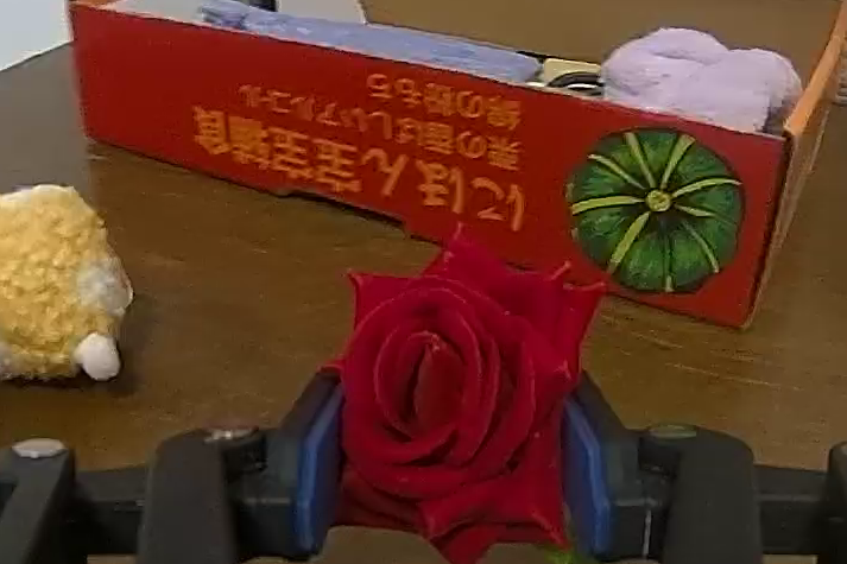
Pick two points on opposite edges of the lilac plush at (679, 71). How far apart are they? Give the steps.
Physical size ≈ 6.3 cm
Endpoints: (609, 56), (796, 98)
Apparent size = sqrt((796 - 609)^2 + (98 - 56)^2) = 192 px
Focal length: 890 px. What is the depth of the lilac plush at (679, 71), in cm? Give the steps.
Depth = focal length * physical size / apparent size = 890 * 6.3 / 192 = 29.2 cm
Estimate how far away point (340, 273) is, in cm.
31.0
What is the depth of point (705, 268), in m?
0.276
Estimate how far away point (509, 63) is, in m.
0.419
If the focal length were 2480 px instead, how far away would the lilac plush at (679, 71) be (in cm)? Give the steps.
Depth = focal length * physical size / apparent size = 2480 * 6.3 / 192 = 81.4 cm
